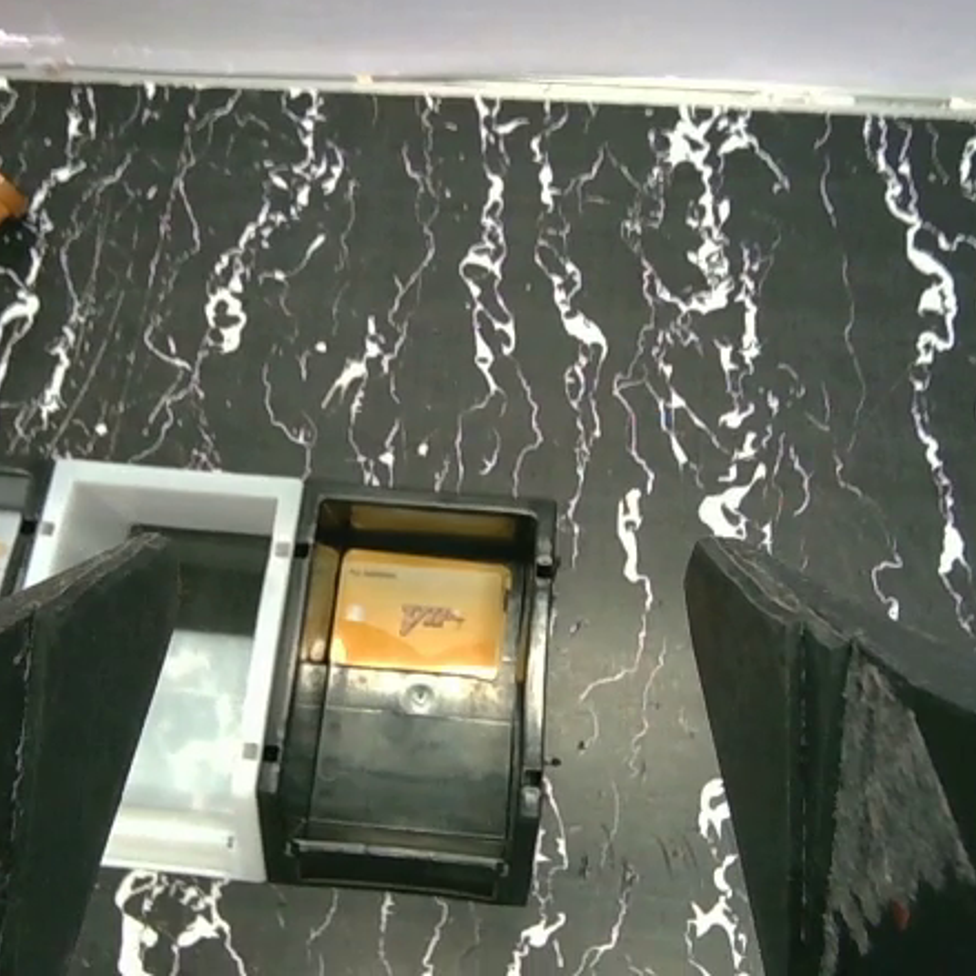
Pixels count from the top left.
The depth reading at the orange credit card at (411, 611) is 18.0 in.
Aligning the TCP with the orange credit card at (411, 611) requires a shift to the left.
